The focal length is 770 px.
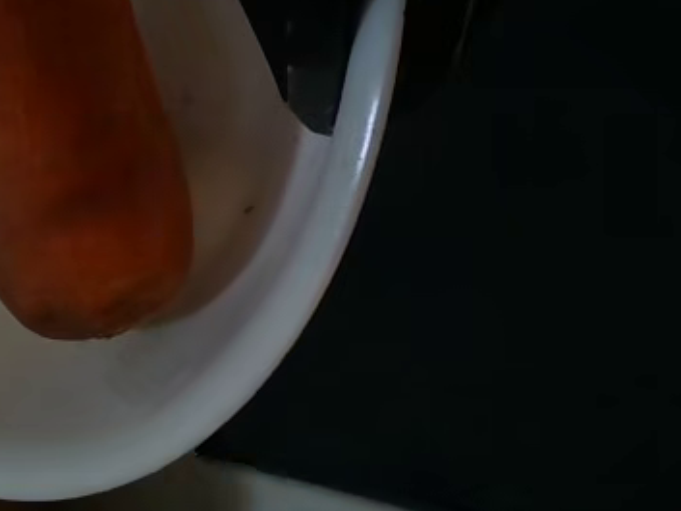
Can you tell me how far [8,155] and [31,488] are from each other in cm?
4.6

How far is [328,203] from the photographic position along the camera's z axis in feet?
0.256

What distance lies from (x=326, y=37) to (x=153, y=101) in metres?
0.051

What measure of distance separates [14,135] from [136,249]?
0.076ft

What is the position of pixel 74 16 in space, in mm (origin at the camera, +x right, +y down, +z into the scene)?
(-38, -34, 106)

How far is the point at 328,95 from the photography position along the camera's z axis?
78 millimetres

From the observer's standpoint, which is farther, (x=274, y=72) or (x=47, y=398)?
(x=47, y=398)

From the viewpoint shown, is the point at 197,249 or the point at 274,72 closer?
the point at 274,72

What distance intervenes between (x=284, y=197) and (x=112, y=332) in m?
0.032

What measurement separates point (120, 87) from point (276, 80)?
4.7 cm

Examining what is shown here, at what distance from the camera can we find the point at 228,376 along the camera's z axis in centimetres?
9.3

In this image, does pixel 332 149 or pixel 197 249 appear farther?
pixel 197 249

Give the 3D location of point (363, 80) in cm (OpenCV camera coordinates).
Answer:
(0.2, -1.7, 7.3)

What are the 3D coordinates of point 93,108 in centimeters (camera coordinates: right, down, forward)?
(-3.6, -2.1, 10.9)

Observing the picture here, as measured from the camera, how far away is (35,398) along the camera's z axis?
120 mm

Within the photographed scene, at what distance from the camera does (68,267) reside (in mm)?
108

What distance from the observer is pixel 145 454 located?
0.098m

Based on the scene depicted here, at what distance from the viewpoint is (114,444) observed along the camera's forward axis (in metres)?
0.101

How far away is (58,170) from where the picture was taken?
10.6 cm

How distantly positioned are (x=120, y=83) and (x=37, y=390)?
51 mm

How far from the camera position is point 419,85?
0.075 meters
